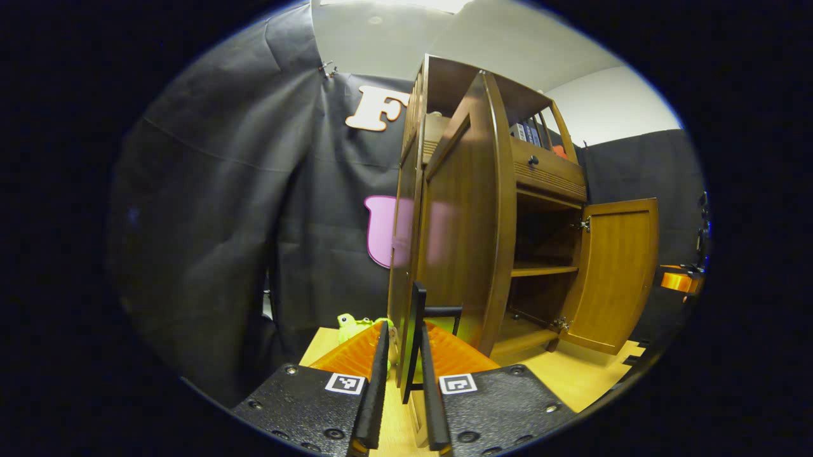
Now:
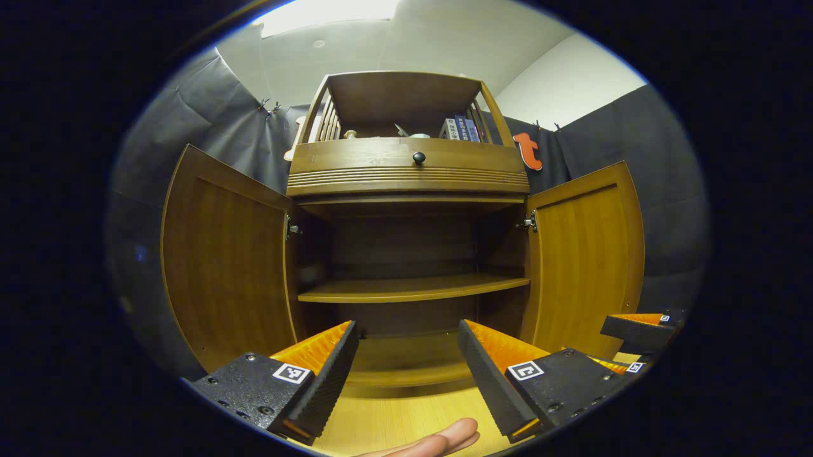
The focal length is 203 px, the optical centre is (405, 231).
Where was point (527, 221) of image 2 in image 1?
[582, 223]
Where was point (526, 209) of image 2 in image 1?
[583, 214]
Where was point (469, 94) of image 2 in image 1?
[537, 107]
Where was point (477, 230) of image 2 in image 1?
[524, 224]
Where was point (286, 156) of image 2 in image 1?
[348, 122]
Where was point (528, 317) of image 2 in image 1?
[571, 296]
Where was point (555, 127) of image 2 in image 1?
[583, 144]
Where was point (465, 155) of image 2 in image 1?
[555, 165]
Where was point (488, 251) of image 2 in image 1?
[535, 243]
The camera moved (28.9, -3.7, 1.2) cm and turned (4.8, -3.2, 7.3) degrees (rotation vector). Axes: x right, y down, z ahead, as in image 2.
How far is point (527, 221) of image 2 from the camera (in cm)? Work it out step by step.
Same point in image 1: (582, 223)
Lens distortion: too large to triangulate
Estimated depth ≈ 41.3 cm
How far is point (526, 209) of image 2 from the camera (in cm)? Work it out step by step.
Same point in image 1: (583, 214)
Lens distortion: too large to triangulate
Estimated depth ≈ 42.6 cm
